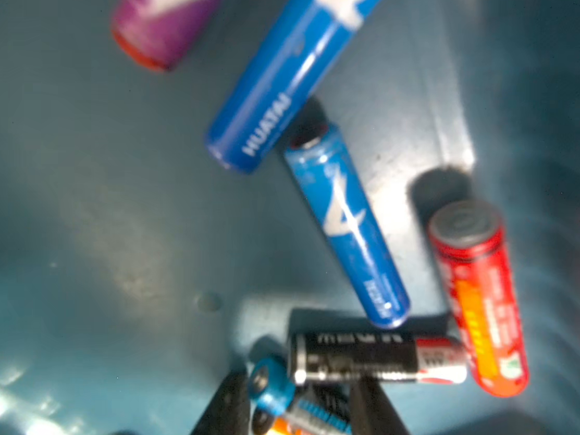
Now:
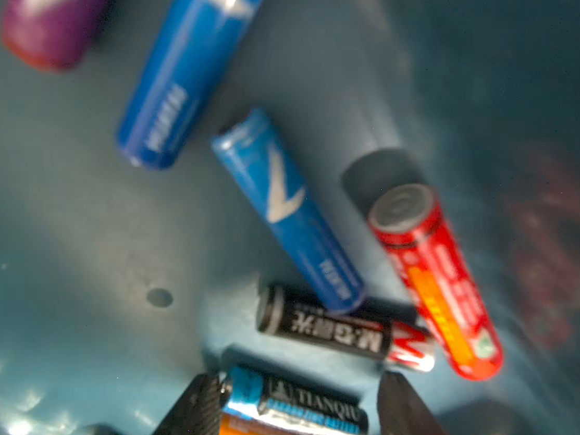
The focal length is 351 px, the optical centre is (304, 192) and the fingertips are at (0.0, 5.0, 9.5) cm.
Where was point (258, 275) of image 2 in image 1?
[304, 284]
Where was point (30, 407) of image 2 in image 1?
[51, 412]
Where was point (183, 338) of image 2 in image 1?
[220, 346]
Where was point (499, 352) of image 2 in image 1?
[525, 375]
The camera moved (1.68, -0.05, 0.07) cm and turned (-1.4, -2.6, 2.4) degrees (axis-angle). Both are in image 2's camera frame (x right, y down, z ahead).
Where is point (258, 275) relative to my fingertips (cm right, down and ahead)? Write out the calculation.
Same point in image 1: (304, 284)
Lens distortion: small
Without the rotation = (304, 284) rotated by (1.4, 2.6, -2.4) degrees = (324, 275)
Parallax in x = 324 - 258 = 66 px
Pixels from centre = 324 - 304 = 20 px
Depth = (focal length × move right - pixels from centre × move ahead) / parallax = (351 × 1.68 - 20 × 0.07) / 66 = (589.68 - 1.4) / 66 = 588.28 / 66 = 8.9 cm
Right of the camera = (x - centre x) × depth / focal length = (258 - 304) × 8.9 / 351 = -1.2 cm
Down from the camera = (y - centre y) × depth / focal length = (275 - 192) × 8.9 / 351 = 2.1 cm
Offset = (right, down, depth) - fingertips = (-1.2, 2.1, 8.9) - (0.0, 5.0, 9.5) = (-1.2, -2.9, -0.6) cm
Between the fingers? no
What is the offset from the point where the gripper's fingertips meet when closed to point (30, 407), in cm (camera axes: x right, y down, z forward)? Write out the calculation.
Same point in image 1: (51, 412)
Lens distortion: small
Without the rotation = (51, 412) rotated by (1.4, 2.6, -2.4) degrees = (87, 403)
Parallax in x = 87 - 30 = 57 px
Pixels from centre = 87 - 304 = -217 px
Depth = (focal length × move right - pixels from centre × move ahead) / parallax = (351 × 1.68 - (-217) × 0.07) / 57 = (589.68 - (-15.19)) / 57 = 604.87 / 57 = 10.6 cm
Right of the camera ≈ -8.3 cm
Down from the camera ≈ 6.1 cm
Offset = (right, down, depth) - fingertips = (-8.3, 6.1, 10.6) - (0.0, 5.0, 9.5) = (-8.3, 1.1, 1.1) cm
Between the fingers? no
